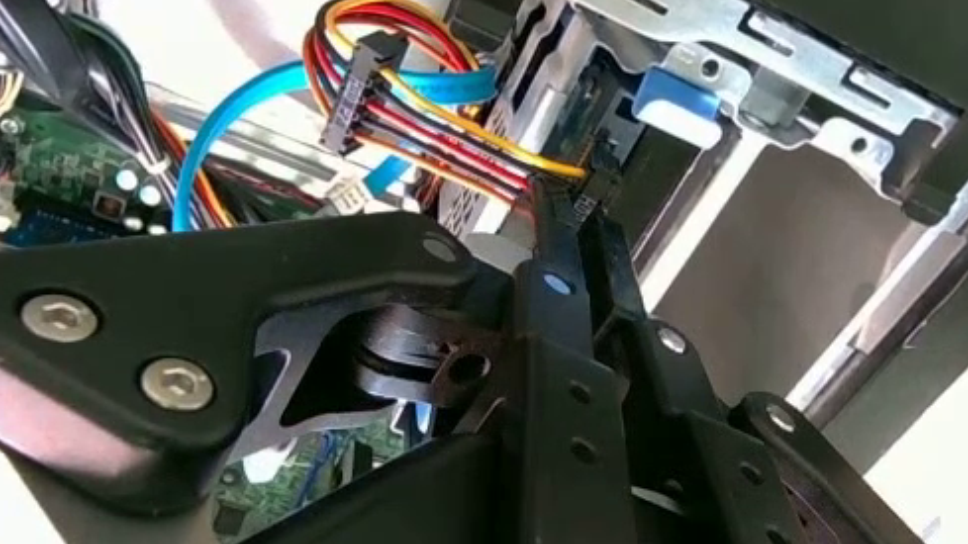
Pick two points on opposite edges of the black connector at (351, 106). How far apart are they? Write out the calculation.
Actual size ~ 2.6 cm
Endpoints: (330, 149), (389, 33)
Size in pixels = sqrt((389 - 330)**2 + (149 - 33)**2) = 130 px
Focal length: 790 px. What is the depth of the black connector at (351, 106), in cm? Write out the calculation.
Distance from the camera = focal length * actual size / size in pixels = 790 * 2.6 / 130 = 15.8 cm
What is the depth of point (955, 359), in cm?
16.4
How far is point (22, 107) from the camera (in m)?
0.281
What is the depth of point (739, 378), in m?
0.236
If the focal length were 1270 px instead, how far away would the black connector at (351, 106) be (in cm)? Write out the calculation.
Distance from the camera = focal length * actual size / size in pixels = 1270 * 2.6 / 130 = 25.4 cm
